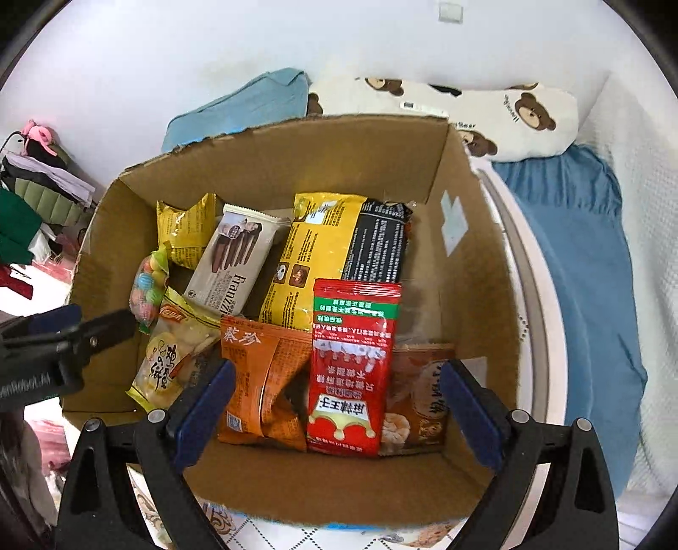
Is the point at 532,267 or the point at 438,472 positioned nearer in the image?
the point at 438,472

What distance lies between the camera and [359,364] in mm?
162

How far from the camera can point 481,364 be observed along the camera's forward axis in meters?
0.132

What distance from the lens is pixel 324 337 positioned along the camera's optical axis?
16.9 cm

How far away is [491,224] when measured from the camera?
12.3 cm

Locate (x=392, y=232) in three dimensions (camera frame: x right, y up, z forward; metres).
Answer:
(0.041, 0.042, 0.194)

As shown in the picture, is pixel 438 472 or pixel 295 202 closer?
pixel 438 472

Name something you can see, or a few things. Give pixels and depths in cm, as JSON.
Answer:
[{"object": "red sachet", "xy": [354, 368], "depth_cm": 16.2}, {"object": "cardboard box", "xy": [296, 178], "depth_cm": 21.5}, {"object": "orange pack", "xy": [263, 380], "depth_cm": 16.6}]

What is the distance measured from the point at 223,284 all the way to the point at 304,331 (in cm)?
8.4

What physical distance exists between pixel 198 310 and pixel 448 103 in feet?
2.950

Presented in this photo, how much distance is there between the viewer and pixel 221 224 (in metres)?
0.223

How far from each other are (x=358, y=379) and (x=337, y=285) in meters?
0.062

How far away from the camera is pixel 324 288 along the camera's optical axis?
173 mm

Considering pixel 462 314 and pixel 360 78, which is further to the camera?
pixel 360 78

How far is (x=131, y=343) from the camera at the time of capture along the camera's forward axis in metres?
0.212

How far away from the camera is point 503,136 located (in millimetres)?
585

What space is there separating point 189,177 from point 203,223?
47 mm

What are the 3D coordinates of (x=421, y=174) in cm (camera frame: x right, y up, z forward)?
(7.2, 9.7, 20.5)
